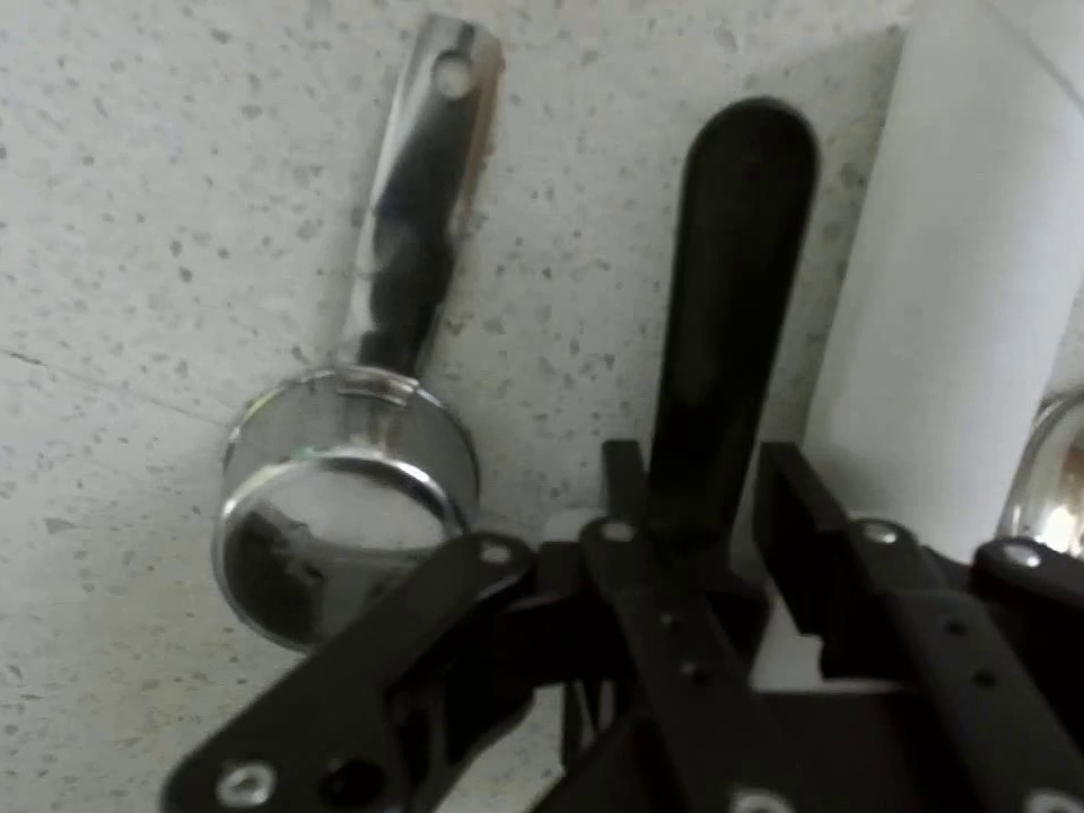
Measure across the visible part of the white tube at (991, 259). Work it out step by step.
Real size ≈ 4.2 cm
Edge pixels: (860, 218), (1079, 287)
Size in the image = √((1079 − 860)² + (287 − 218)²) = 230 px
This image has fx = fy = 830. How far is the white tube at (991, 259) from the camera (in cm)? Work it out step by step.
Distance = focal length × real size ÷ size in the image = 830 × 4.2 ÷ 230 = 15.2 cm
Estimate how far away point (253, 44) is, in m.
0.147
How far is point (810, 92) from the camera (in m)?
0.166
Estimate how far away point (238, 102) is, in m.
0.151
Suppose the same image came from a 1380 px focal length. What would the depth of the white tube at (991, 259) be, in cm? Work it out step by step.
Distance = focal length × real size ÷ size in the image = 1380 × 4.2 ÷ 230 = 25.2 cm
